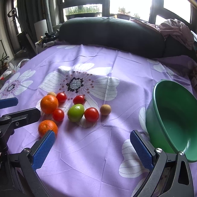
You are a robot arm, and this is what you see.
Please report the distance between the lens and the surface at (125, 90). Roughly is fine. Say it as you would aloud. -> Two hundred thirty-eight millimetres
The surface at (144, 140) is how far from the camera? Roughly is fine. Say it as you would aloud. -> Eighty-one millimetres
How much more distant from the viewpoint is the surface at (39, 43) than the surface at (44, 62)? Roughly is fine. Say it as you would aloud. -> One hundred eighty millimetres
How far does the surface at (57, 160) lie from the point of view of this shot? Roughly is fine. Say it as you would aloud. -> One hundred twenty-six millimetres
Depth reading at the surface at (166, 121)? Roughly is fine. Say it as you would aloud. -> One hundred ninety-eight millimetres
Distance from the surface at (39, 43) to the surface at (44, 62)? Roughly is fine. Say it as you would aloud. -> Three hundred ninety-six millimetres
how about the surface at (104, 83), is it farther than 300 millimetres from the camera -> No
